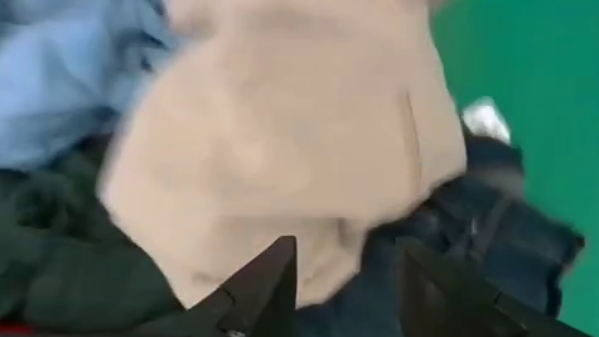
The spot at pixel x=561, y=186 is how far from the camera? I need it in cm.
about 43.9 cm

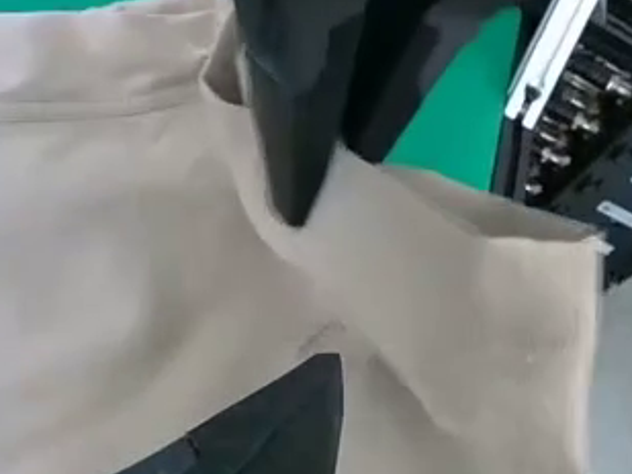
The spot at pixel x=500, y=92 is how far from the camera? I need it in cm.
about 38.7 cm

